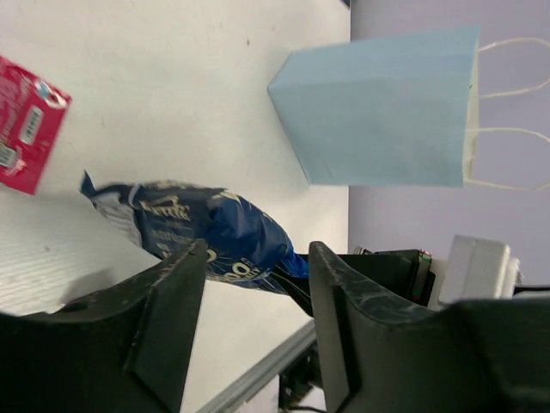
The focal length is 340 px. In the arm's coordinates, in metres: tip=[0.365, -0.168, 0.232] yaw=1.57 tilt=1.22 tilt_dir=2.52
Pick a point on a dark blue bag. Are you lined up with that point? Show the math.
Dark blue bag: pixel (167, 214)
Where the gripper would land if it went straight down: (36, 228)
Error right in the image ≈ 0.014 m
Error up in the image ≈ 0.013 m
Image right, in the arm's axes = (cos(yaw), sin(yaw)) = (cos(1.57), sin(1.57)) = (0.001, 1.000)
Image up, in the arm's axes = (-sin(yaw), cos(yaw)) = (-1.000, 0.001)
Move = error right * image right + error up * image up = 0.014 * (0.001, 1.000) + 0.013 * (-1.000, 0.001) = (-0.013, 0.014) m
New position = tip + move = (0.365, -0.168) + (-0.013, 0.014) = (0.352, -0.154) m
Length of the move = sqrt((-0.013)^2 + 0.014^2) = 0.019 m
Lined up (within 0.02 m)? 0.019 < 0.02, so yes
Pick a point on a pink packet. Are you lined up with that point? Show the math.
Pink packet: pixel (33, 107)
Where the gripper would land if it went straight down: (36, 228)
Error right in the image ≈ -0.006 m
Error up in the image ≈ 0.093 m
Image right, in the arm's axes = (cos(yaw), sin(yaw)) = (cos(1.57), sin(1.57)) = (0.001, 1.000)
Image up, in the arm's axes = (-sin(yaw), cos(yaw)) = (-1.000, 0.001)
Move = error right * image right + error up * image up = -0.006 * (0.001, 1.000) + 0.093 * (-1.000, 0.001) = (-0.093, -0.006) m
New position = tip + move = (0.365, -0.168) + (-0.093, -0.006) = (0.272, -0.174) m
Length of the move = sqrt((-0.093)^2 + (-0.006)^2) = 0.093 m
Lined up (within 0.02 m)? 0.093 >= 0.02, so no
